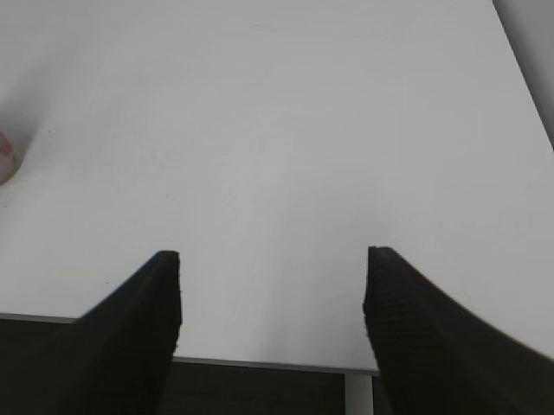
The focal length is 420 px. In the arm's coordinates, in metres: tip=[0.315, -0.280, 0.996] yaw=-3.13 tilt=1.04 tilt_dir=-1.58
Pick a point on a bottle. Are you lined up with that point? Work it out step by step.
Bottle: at (4, 156)
Spot straight below the gripper: (260, 410)
Gap right in the image ≈ -0.255 m
Gap up in the image ≈ 0.233 m
Image right, in the arm's axes = (cos(yaw), sin(yaw)) = (cos(-3.13), sin(-3.13)) = (-1.000, -0.012)
Image up, in the arm's axes = (-sin(yaw), cos(yaw)) = (0.012, -1.000)
Move = gap right * image right + gap up * image up = -0.255 * (-1.000, -0.012) + 0.233 * (0.012, -1.000) = (0.258, -0.230) m
Target = tip + move = (0.315, -0.280) + (0.258, -0.230) = (0.573, -0.510) m
Length of the move = sqrt(0.258^2 + (-0.230)^2) = 0.346 m
Lined up (within 0.02 m)? 0.346 >= 0.02, so no
